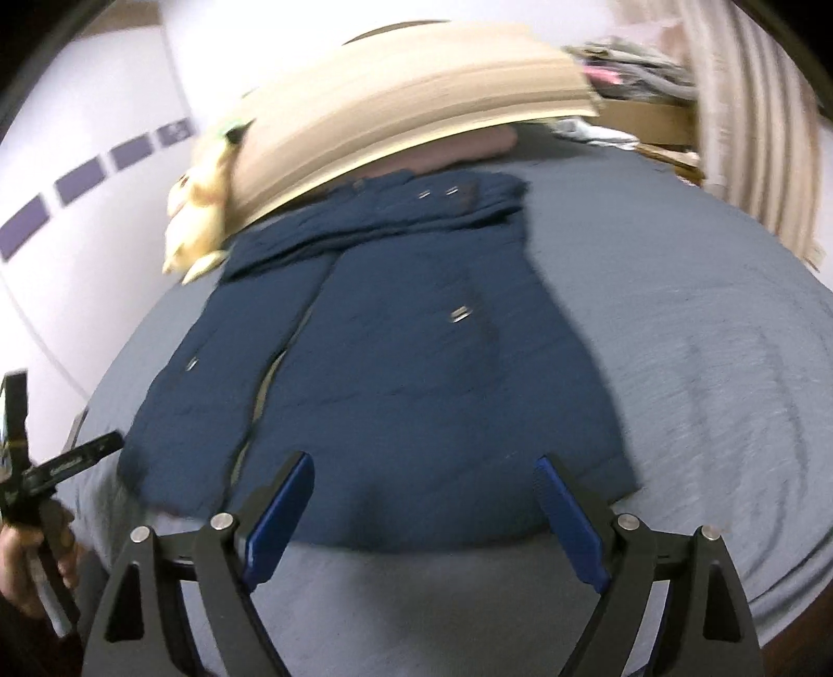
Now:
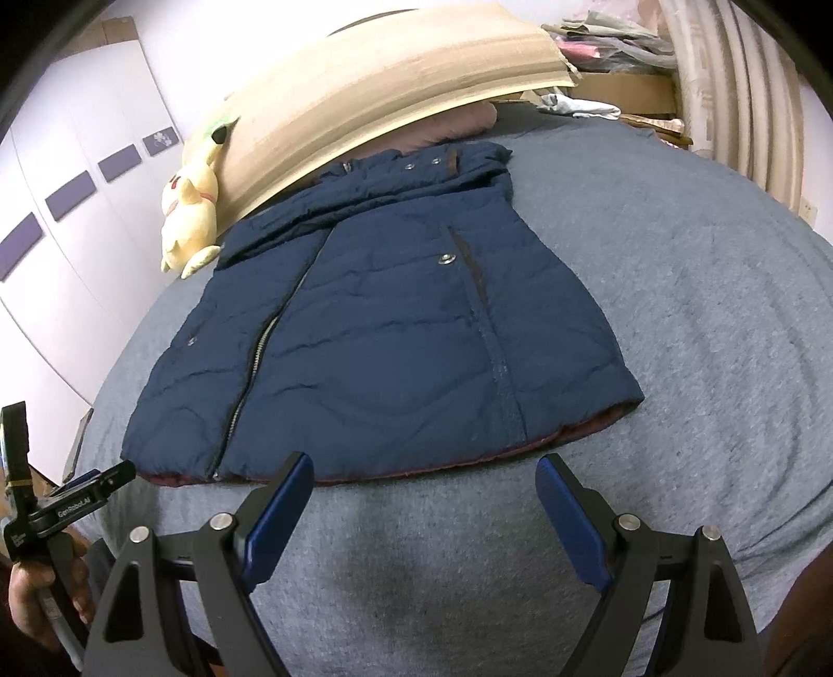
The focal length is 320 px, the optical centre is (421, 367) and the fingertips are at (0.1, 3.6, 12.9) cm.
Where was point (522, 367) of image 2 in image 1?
[526, 456]
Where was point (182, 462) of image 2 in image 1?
[183, 503]
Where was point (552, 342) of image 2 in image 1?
[557, 427]
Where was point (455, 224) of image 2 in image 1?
[466, 268]
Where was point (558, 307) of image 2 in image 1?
[566, 379]
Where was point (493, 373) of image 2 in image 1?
[499, 462]
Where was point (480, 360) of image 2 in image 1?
[486, 442]
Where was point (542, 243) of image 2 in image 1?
[554, 303]
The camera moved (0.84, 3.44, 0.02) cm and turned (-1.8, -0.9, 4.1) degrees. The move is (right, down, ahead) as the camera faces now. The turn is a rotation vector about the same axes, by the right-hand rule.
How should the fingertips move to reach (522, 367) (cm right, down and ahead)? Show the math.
Same point in image 1: (526, 456)
Lens distortion: small
Corrected for the turn = (526, 456) rotated by (1.8, 0.9, -4.1) degrees = (536, 438)
Shift in y = 438 - 367 = 71 px
Pixels from centre = 438 - 367 = 71 px
Depth = (focal length * move down - pixels from centre * move ahead) / shift = (320 * 3.44 - 71 * 0.02) / 71 = (1100.8 - 1.42) / 71 = 1099.38 / 71 = 15.5 cm
Right of the camera ≈ 5.1 cm
Down from the camera ≈ 0.0 cm
From the fingertips = (right, down, depth) - fingertips = (5.1, 0.0, 15.5) - (0.1, 3.6, 12.9) = (5.0, -3.6, 2.6) cm
Would the fingertips close on that exact spot? no
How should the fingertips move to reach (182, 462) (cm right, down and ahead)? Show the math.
Same point in image 1: (183, 503)
Lens distortion: too large to triangulate
Depth by eye ≈ 17.7 cm
Right of the camera ≈ -17.3 cm
Down from the camera ≈ 6.9 cm
From the fingertips = (right, down, depth) - fingertips = (-17.3, 6.9, 17.7) - (0.1, 3.6, 12.9) = (-17.4, 3.3, 4.8) cm
Would the fingertips close on that exact spot? no
